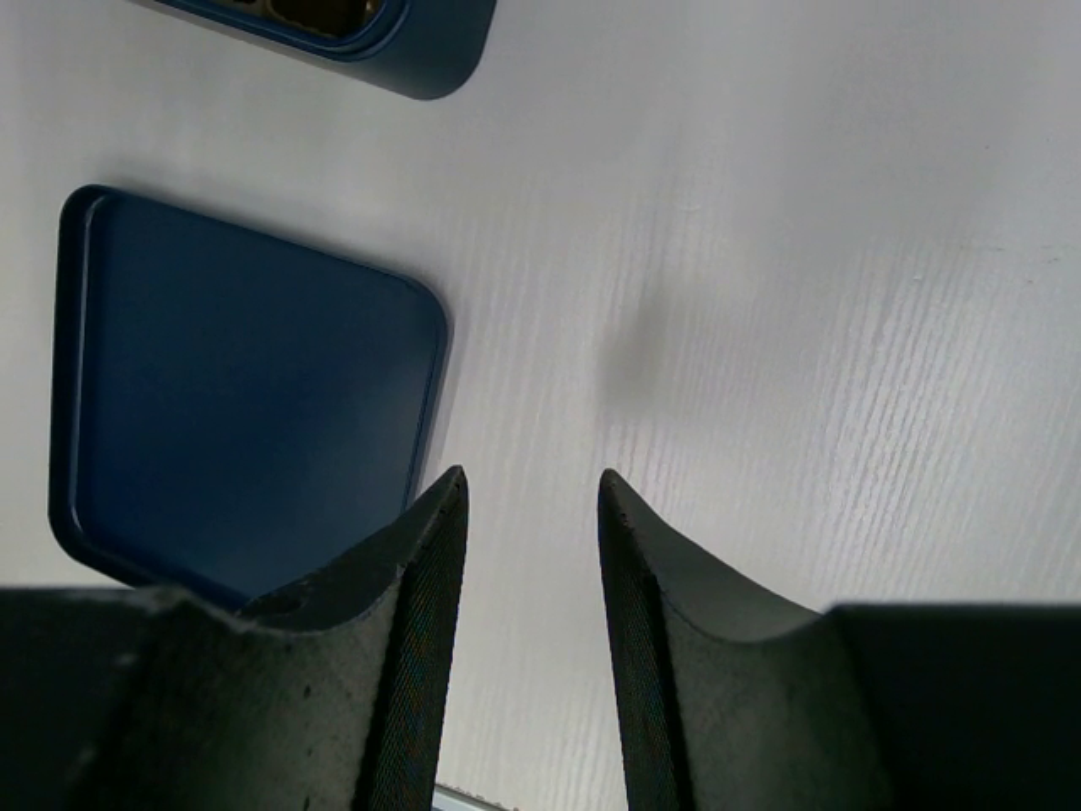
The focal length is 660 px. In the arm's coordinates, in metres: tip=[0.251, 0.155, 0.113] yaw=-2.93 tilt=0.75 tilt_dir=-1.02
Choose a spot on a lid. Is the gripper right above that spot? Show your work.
Lid: at (245, 375)
Where the gripper would land: (615, 408)
Offset right in the image: about -0.162 m
Offset up in the image: about 0.005 m
Image right, in the arm's axes = (cos(yaw), sin(yaw)) = (cos(-2.93), sin(-2.93)) = (-0.978, -0.210)
Image up, in the arm's axes = (-sin(yaw), cos(yaw)) = (0.210, -0.978)
Move = offset right * image right + offset up * image up = -0.162 * (-0.978, -0.210) + 0.005 * (0.210, -0.978) = (0.159, 0.029) m
Goal = tip + move = (0.251, 0.155) + (0.159, 0.029) = (0.410, 0.184) m
Distance to move = sqrt(0.159^2 + 0.029^2) = 0.162 m
Lined up (within 0.02 m)? 0.162 >= 0.02, so no
